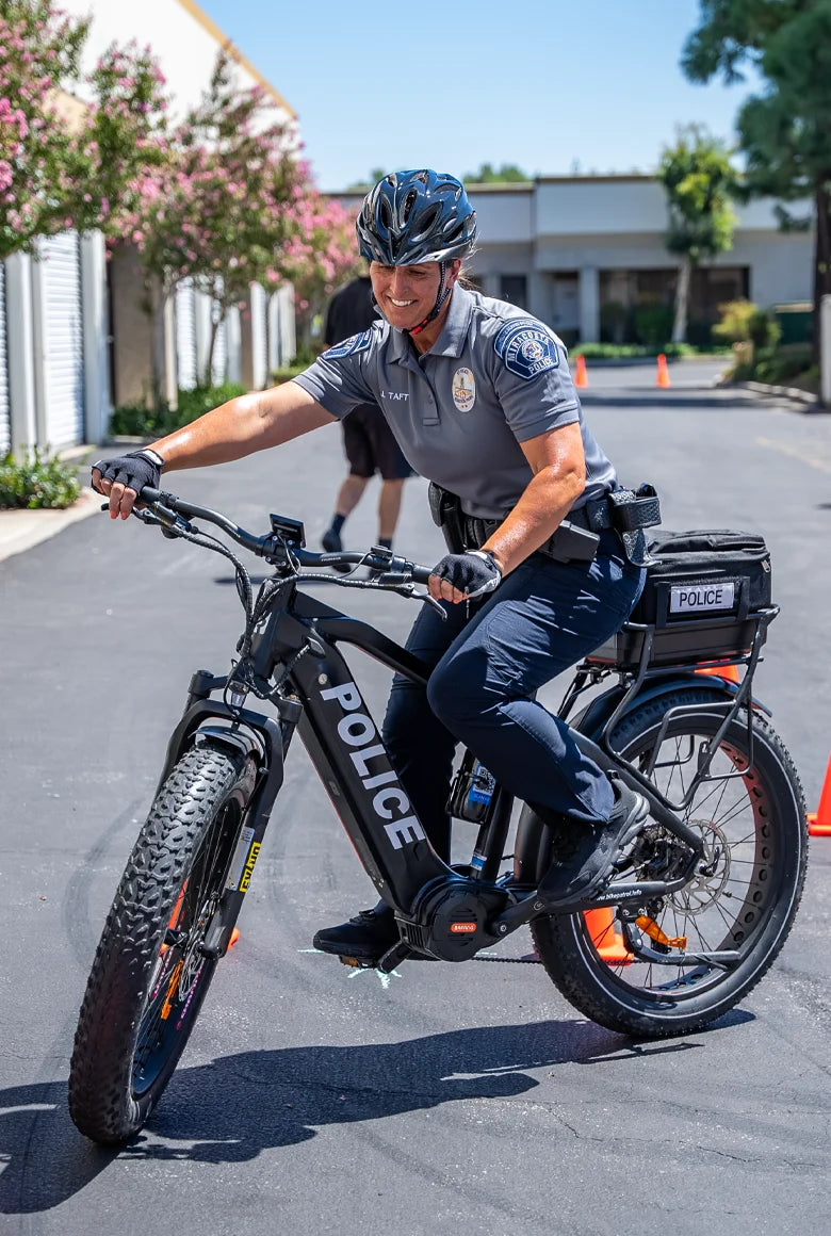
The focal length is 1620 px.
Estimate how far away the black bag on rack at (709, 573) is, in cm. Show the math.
Opposite edges: (645, 581), (771, 577)
True size ≈ 31.6 cm
Size in pixels = √((771 − 645)² + (581 − 577)²) = 126 px
Depth = focal length × true size / size in pixels = 1620 × 31.6 / 126 = 406.3 cm
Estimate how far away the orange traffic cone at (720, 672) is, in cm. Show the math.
Opposite edges: (696, 668), (740, 676)
True size ≈ 15.3 cm
Size in pixels = √((740 − 696)² + (676 − 668)²) = 45 px
Depth = focal length × true size / size in pixels = 1620 × 15.3 / 45 = 550.8 cm
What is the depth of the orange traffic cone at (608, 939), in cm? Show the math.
Opposite edges: (594, 909), (620, 965)
True size ≈ 16.3 cm
Size in pixels = √((620 − 594)² + (965 − 909)²) = 62 px
Depth = focal length × true size / size in pixels = 1620 × 16.3 / 62 = 425.9 cm
